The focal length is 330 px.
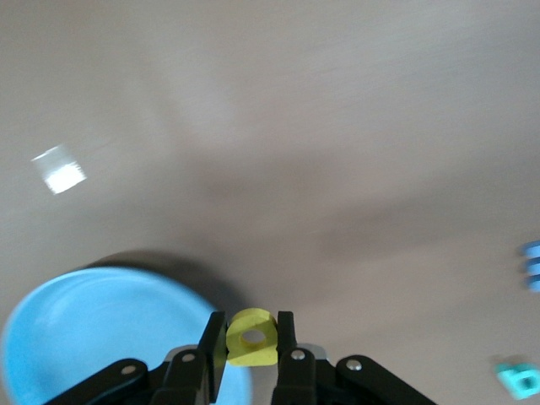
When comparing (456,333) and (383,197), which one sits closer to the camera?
(383,197)

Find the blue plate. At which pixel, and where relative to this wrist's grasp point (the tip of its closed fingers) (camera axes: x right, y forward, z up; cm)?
(94,338), offset (-14.0, 10.8, -4.9)

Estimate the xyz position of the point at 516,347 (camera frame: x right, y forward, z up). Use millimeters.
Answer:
(190, 252, -110)

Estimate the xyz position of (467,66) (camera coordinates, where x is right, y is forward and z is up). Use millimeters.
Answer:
(123, 204, 88)

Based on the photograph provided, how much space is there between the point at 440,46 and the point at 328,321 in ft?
0.682

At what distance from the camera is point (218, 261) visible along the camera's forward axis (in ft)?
0.822

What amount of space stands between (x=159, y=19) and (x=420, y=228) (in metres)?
0.226

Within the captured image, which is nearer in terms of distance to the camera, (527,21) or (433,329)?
(527,21)

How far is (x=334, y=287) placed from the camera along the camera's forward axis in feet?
0.819

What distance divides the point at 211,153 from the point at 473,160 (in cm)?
17.9

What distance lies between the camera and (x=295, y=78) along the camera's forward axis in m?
0.213

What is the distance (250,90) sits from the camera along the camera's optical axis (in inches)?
8.55

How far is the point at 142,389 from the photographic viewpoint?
0.106 meters

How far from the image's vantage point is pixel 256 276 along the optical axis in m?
0.252

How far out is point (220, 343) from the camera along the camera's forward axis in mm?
141

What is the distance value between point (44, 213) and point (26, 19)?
0.441 ft

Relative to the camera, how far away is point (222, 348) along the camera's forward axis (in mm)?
144

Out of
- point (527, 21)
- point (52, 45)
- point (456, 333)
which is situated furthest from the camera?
point (456, 333)
